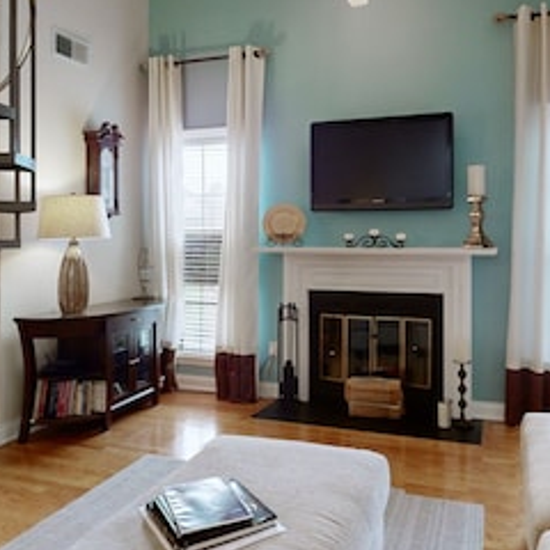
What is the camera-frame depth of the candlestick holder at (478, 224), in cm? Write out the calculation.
Edges: (478, 195), (478, 248)
Physical size across the view ≈ 33.8 cm
Apparent size = 248 - 195 = 53 px
Focal length ≈ 570 px
Distance from the camera = focal length · physical size / apparent size = 570 · 33.8 / 53 = 363.5 cm
